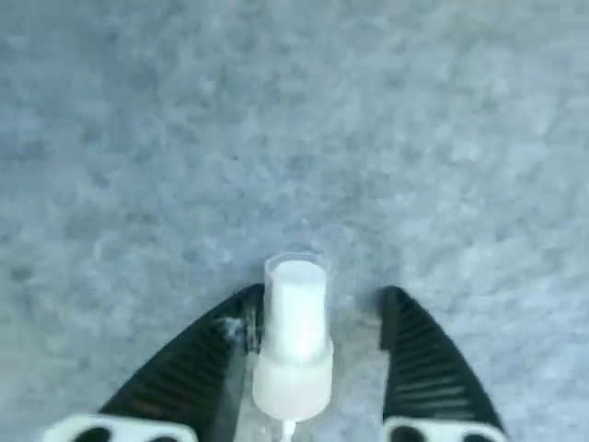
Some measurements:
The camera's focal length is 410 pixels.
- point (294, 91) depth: 96 mm
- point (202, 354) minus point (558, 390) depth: -34 mm
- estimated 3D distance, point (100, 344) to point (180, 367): 54 mm
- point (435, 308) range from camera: 119 mm
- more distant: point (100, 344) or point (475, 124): point (100, 344)
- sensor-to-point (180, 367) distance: 90 mm
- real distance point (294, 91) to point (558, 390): 120 mm
